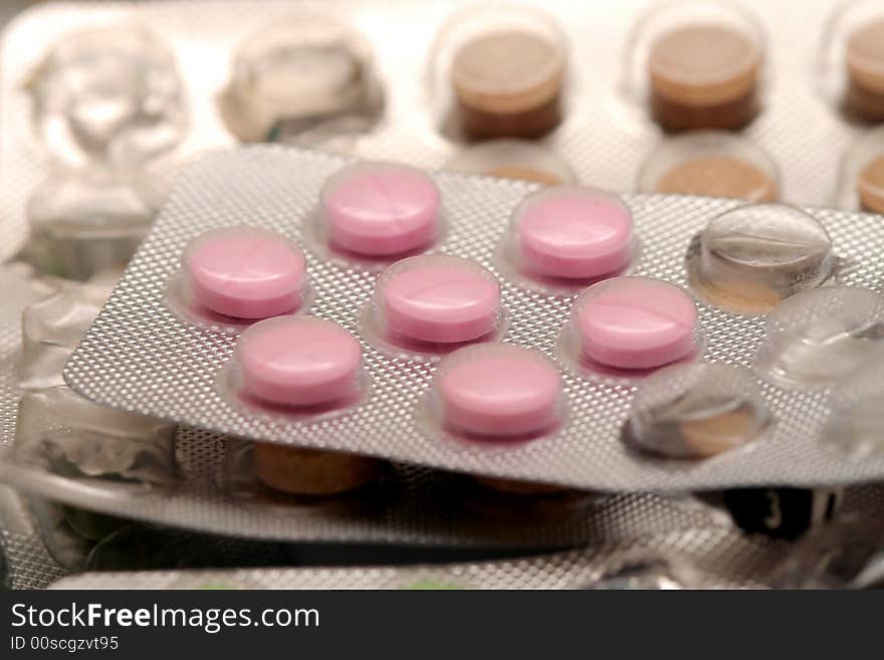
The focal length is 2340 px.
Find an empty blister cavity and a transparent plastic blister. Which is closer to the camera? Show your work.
Empty blister cavity: at (91, 440), depth ≈ 15.5 cm
Transparent plastic blister: at (298, 78), depth ≈ 19.6 cm
Depths: 15.5 < 19.6
Answer: empty blister cavity
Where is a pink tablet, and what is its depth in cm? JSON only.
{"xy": [498, 391], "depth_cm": 14.6}
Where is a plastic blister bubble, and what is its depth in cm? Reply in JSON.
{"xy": [759, 257], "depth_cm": 15.8}
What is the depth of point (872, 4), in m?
0.197
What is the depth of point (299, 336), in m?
0.151
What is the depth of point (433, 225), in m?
0.163
